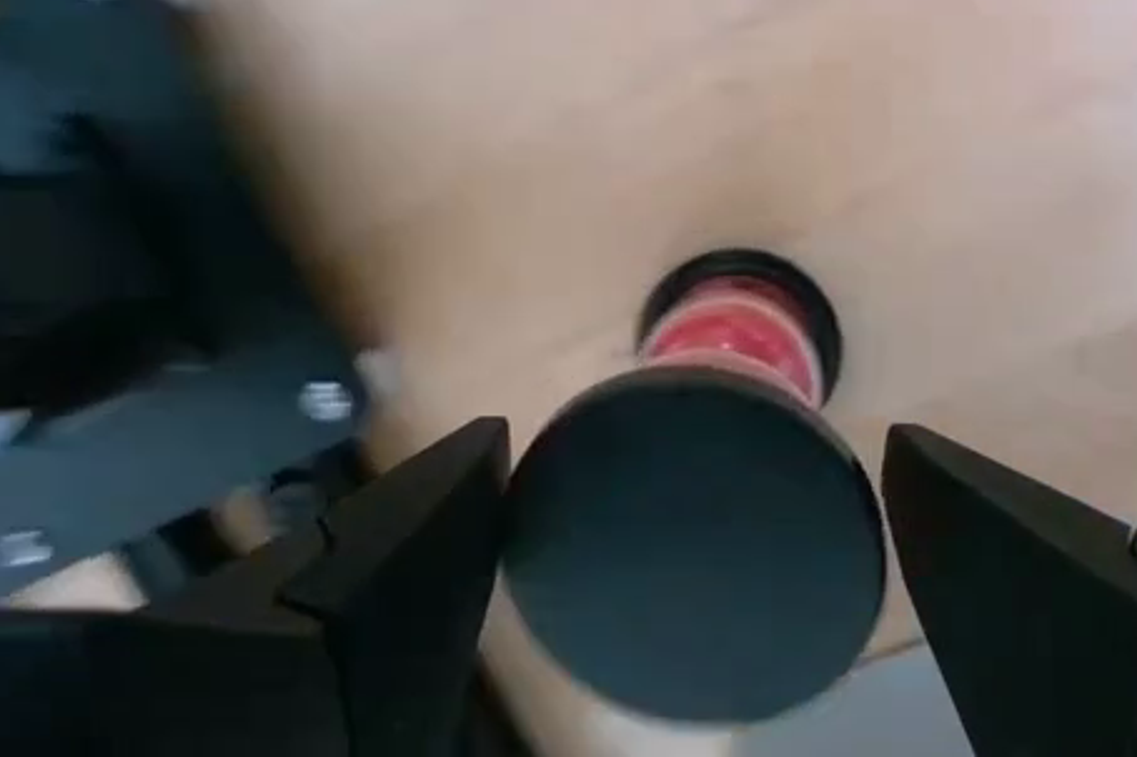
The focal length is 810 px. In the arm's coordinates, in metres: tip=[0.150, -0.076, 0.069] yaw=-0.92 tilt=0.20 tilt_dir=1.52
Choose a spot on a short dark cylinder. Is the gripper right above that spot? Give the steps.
Short dark cylinder: pixel (692, 532)
Spot straight below the gripper: (693, 456)
Offset right in the picture ≈ 0.001 m
Offset up in the picture ≈ -0.004 m
Picture right, in the arm's axes = (cos(yaw), sin(yaw)) = (cos(-0.92), sin(-0.92)) = (0.606, -0.796)
Picture up, in the arm's axes = (-sin(yaw), cos(yaw)) = (0.796, 0.606)
Move = offset right · picture right + offset up · picture up = 0.001 · (0.606, -0.796) + (-0.004) · (0.796, 0.606) = (-0.003, -0.003) m
Goal = tip + move = (0.150, -0.076) + (-0.003, -0.003) = (0.147, -0.079) m
Length of the move = √((-0.003)² + (-0.003)²) = 0.004 m
Lined up (within 0.02 m)? 0.004 < 0.02, so yes
